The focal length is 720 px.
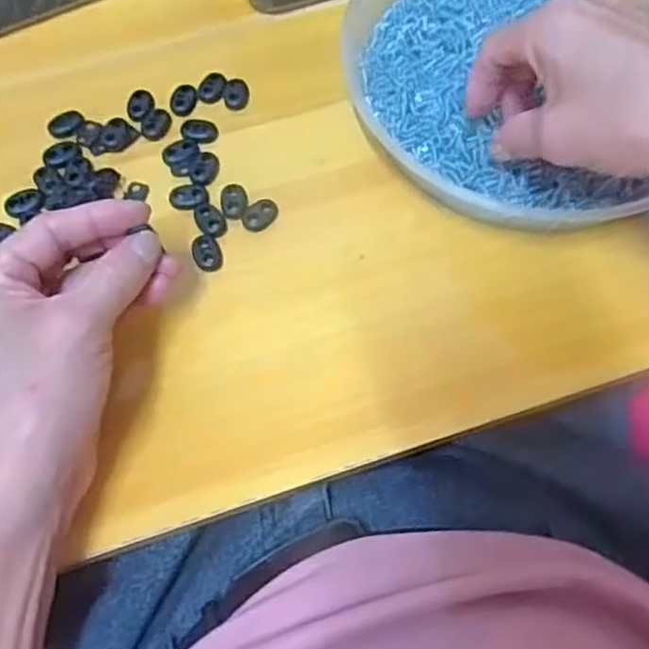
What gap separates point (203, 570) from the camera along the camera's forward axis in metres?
0.348

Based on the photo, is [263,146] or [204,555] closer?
[204,555]

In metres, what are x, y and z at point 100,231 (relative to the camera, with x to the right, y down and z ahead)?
(-0.103, -0.043, 0.330)

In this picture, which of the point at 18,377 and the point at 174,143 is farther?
the point at 174,143

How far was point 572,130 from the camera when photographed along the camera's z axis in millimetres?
316

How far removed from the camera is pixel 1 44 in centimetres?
45.9

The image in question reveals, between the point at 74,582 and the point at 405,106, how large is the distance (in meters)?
0.307

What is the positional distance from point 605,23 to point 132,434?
11.24 inches

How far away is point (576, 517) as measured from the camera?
0.368 meters

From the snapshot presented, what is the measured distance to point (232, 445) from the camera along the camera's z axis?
0.364 m

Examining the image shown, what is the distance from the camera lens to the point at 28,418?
0.283 m

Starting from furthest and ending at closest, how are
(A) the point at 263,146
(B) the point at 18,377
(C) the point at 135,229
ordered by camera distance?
(A) the point at 263,146, (C) the point at 135,229, (B) the point at 18,377

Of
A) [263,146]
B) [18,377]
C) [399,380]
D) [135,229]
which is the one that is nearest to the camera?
[18,377]

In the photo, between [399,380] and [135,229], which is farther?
[399,380]

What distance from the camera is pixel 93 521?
1.095 feet

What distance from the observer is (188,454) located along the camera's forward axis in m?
0.359

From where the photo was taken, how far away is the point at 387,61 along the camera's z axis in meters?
0.431

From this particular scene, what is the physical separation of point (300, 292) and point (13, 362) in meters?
0.163

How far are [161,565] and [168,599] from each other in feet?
0.053

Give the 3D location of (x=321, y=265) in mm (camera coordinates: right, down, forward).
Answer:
(-2, -33, 403)

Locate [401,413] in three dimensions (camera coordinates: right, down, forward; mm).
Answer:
(40, 46, 374)

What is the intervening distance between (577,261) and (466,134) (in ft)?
0.313
